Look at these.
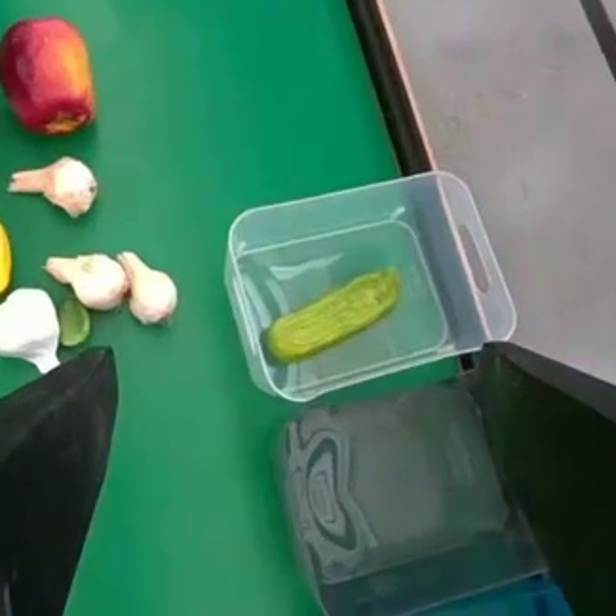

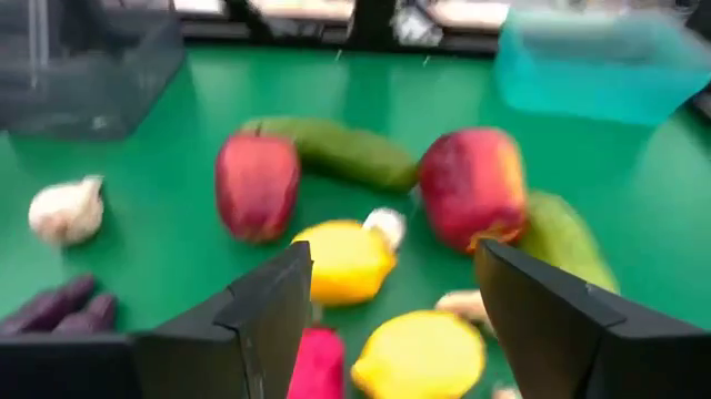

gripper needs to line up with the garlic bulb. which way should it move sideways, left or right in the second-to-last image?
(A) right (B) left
B
